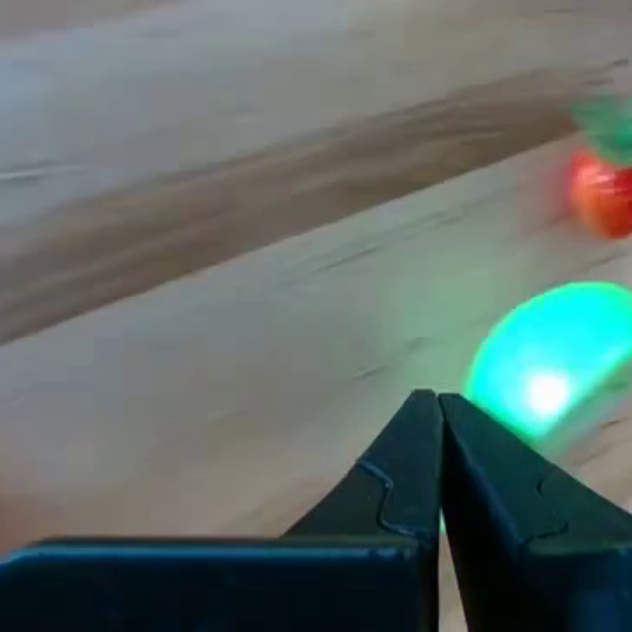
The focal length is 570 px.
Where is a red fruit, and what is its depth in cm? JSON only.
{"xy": [618, 193], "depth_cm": 11.7}
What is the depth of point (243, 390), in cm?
10.9
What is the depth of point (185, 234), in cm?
10.0
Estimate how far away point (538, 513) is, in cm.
6.1
